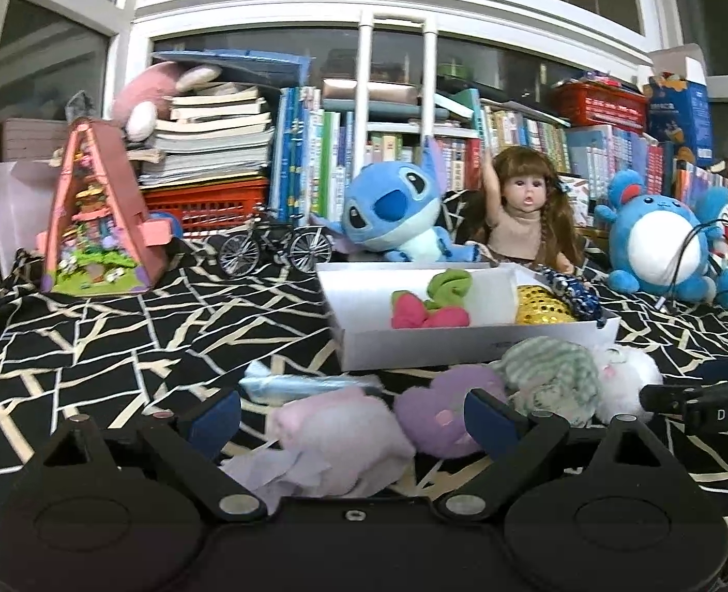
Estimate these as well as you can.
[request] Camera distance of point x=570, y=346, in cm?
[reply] The z-distance from the camera to point x=570, y=346 is 22.5 centimetres.
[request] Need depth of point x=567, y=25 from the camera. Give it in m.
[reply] The z-distance from the camera to point x=567, y=25 is 0.686 metres.
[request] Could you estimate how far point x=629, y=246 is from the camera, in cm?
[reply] The z-distance from the camera to point x=629, y=246 is 55.3 centimetres.
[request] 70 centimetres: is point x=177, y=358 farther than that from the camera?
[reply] No
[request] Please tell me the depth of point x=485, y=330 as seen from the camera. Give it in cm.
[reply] Point x=485, y=330 is at a depth of 31.6 centimetres.
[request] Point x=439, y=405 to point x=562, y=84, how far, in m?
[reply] Point x=562, y=84 lies at a distance from point x=439, y=405 of about 0.866 metres.
